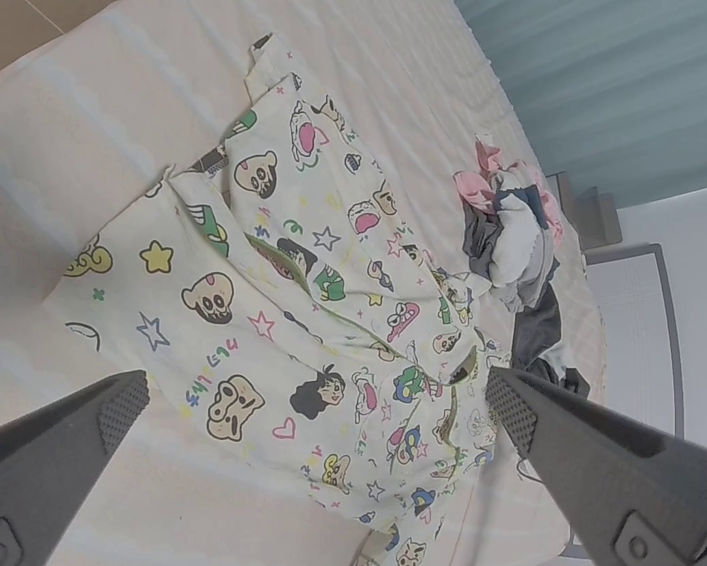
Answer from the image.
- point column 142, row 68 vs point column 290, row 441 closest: point column 142, row 68
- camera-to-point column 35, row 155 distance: 0.160 metres
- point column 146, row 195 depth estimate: 0.214 metres
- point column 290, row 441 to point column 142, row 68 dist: 0.326 metres
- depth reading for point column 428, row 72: 0.615 metres
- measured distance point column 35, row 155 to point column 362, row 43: 0.461 metres
